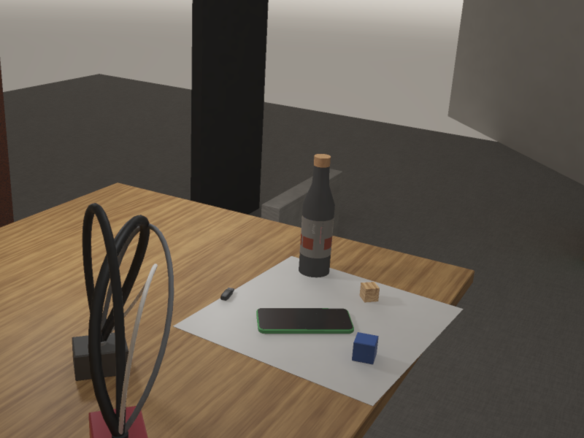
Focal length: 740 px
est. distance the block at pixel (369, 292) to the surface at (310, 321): 0.14 meters
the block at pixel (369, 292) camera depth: 1.32 meters
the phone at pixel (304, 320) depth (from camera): 1.23 meters
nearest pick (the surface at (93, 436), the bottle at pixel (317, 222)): the surface at (93, 436)
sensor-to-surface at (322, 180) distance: 1.35 meters
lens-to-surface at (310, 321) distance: 1.23 meters
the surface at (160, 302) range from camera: 1.28 meters
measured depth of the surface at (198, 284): 1.35 meters
